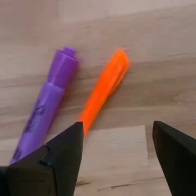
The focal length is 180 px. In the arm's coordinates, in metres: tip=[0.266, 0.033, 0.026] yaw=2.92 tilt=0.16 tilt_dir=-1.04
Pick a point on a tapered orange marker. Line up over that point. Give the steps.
Tapered orange marker: pixel (103, 89)
Spot straight below the gripper: (121, 108)
Offset right in the picture ≈ -0.015 m
Offset up in the picture ≈ 0.017 m
Picture right, in the arm's axes = (cos(yaw), sin(yaw)) = (cos(2.92), sin(2.92)) = (-0.976, 0.220)
Picture up, in the arm's axes = (-sin(yaw), cos(yaw)) = (-0.220, -0.976)
Move = offset right · picture right + offset up · picture up = -0.015 · (-0.976, 0.220) + 0.017 · (-0.220, -0.976) = (0.011, -0.020) m
Goal = tip + move = (0.266, 0.033) + (0.011, -0.020) = (0.277, 0.013) m
Distance to move = √(0.011² + (-0.020)²) = 0.023 m
Lined up before moving (within 0.02 m)? 0.023 ≥ 0.02, so no
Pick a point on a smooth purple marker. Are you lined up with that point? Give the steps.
Smooth purple marker: pixel (43, 106)
Spot straight below the gripper: (121, 108)
Offset right in the picture ≈ -0.062 m
Offset up in the picture ≈ 0.003 m
Picture right, in the arm's axes = (cos(yaw), sin(yaw)) = (cos(2.92), sin(2.92)) = (-0.976, 0.220)
Picture up, in the arm's axes = (-sin(yaw), cos(yaw)) = (-0.220, -0.976)
Move = offset right · picture right + offset up · picture up = -0.062 · (-0.976, 0.220) + 0.003 · (-0.220, -0.976) = (0.060, -0.017) m
Goal = tip + move = (0.266, 0.033) + (0.060, -0.017) = (0.326, 0.016) m
Distance to move = √(0.060² + (-0.017)²) = 0.062 m
Lined up (within 0.02 m)? 0.062 ≥ 0.02, so no
